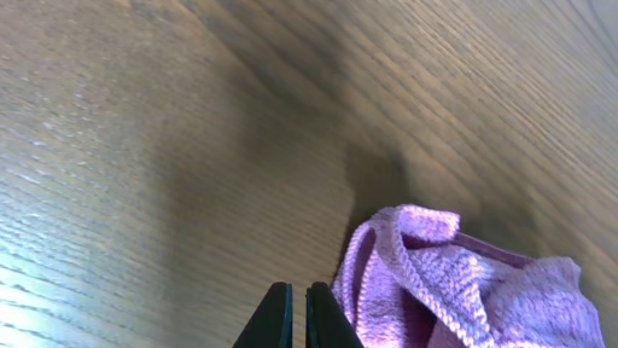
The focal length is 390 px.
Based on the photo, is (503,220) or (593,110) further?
(593,110)

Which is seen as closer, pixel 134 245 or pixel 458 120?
pixel 134 245

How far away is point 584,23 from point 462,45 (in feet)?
0.520

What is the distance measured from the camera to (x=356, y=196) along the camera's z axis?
22.4 cm

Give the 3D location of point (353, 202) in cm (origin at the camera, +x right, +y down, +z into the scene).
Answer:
(2.5, 1.6, 22.3)

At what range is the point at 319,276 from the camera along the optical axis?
0.691ft

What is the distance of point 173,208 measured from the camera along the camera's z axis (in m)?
0.179

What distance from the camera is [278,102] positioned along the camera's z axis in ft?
0.677

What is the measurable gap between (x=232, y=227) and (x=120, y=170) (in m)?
0.058

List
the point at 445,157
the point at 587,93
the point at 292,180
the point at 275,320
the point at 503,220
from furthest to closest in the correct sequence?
1. the point at 587,93
2. the point at 503,220
3. the point at 445,157
4. the point at 292,180
5. the point at 275,320

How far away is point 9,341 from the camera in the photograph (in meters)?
0.148

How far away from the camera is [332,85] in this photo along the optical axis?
0.222m

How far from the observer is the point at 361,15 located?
0.235 m

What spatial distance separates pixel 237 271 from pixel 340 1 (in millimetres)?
163

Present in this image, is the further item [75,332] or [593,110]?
[593,110]

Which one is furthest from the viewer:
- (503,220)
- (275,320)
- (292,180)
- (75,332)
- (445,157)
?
(503,220)

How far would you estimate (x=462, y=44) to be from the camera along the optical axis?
27.3 centimetres

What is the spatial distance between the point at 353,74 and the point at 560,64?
206 mm

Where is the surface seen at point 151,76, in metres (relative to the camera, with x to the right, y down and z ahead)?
(-0.073, -0.045, 0.178)

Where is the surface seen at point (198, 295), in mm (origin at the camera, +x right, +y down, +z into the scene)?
(-51, 56, 182)

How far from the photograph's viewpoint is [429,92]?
0.837ft

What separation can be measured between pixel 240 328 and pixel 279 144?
0.093 m

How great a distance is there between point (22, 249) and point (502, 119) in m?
0.296
